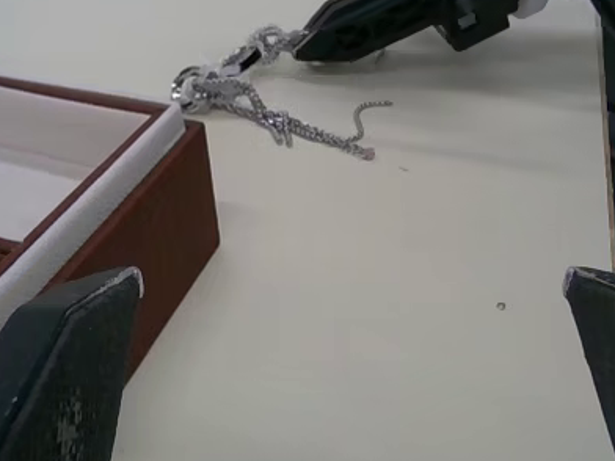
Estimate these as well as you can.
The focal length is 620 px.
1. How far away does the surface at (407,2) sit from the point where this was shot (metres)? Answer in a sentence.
The camera sees the surface at (407,2) at a depth of 0.283 metres.
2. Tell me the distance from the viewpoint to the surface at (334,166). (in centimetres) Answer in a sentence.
The surface at (334,166) sits 25.2 centimetres from the camera.
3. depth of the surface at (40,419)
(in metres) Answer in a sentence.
Relative to the camera, the surface at (40,419) sits at a depth of 0.064 metres.
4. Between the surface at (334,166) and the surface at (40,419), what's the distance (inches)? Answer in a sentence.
Going straight from the surface at (334,166) to the surface at (40,419) covers 7.8 inches.
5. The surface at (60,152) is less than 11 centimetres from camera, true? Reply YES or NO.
NO.
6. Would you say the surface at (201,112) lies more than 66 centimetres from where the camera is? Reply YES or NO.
NO.
